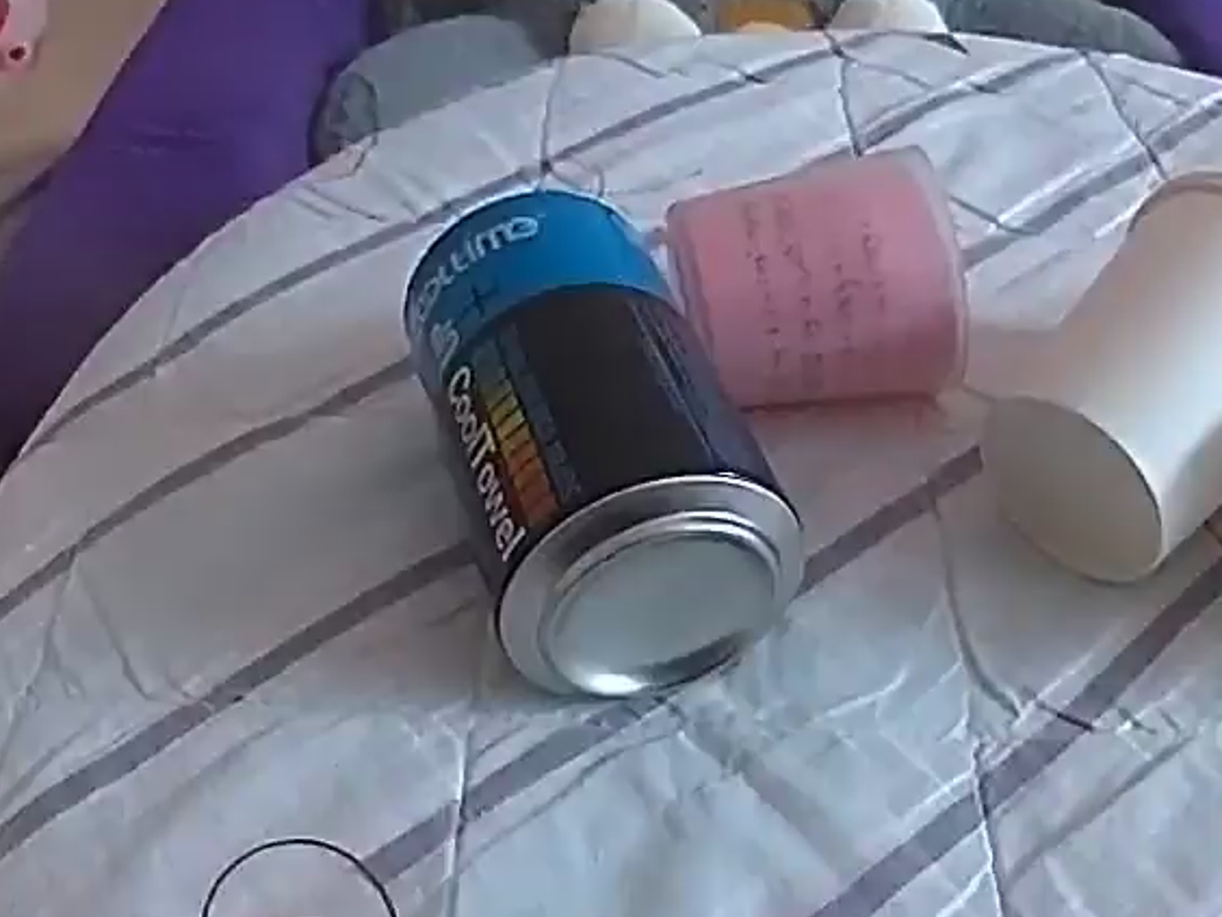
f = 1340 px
Do you know how wide the blue-and-black can at pixel column 635, row 525 is?
[a] 3 inches
[b] 2 inches

b

whats closer to the camera the blue-and-black can at pixel column 635, row 525 or the pink cup at pixel column 826, row 280
[a] the pink cup
[b] the blue-and-black can

b

What distance is the white paper cup at pixel column 1212, row 328 from the camera at?
[a] 2 inches
[b] 3 inches
[c] 6 inches
[d] 11 inches

d

